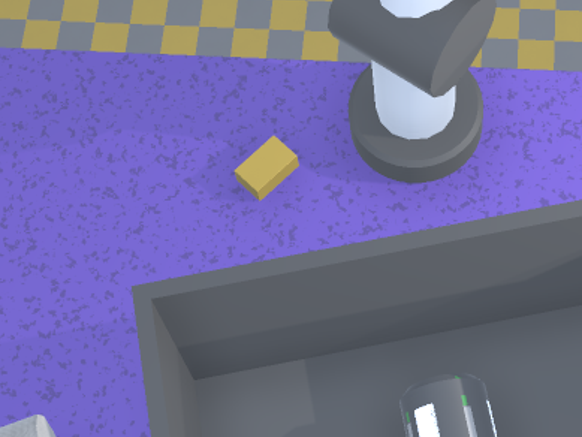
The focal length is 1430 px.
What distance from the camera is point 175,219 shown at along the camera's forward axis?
1.10 meters

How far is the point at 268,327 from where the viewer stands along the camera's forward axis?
967 mm

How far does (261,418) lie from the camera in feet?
3.36

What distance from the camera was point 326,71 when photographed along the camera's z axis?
113.7cm

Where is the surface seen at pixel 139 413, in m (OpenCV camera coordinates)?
(-0.109, 0.141, 1.037)

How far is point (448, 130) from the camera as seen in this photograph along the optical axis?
1066 millimetres

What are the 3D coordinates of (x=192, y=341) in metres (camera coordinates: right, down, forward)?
(-0.067, 0.083, 0.968)

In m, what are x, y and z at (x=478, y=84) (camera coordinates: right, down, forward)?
(0.143, -0.102, 1.084)

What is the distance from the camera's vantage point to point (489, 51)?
1992 mm

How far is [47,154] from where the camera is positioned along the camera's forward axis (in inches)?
44.52

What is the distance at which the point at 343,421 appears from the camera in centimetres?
101.6

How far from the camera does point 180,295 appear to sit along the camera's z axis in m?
0.89

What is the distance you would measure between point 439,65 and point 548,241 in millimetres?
135
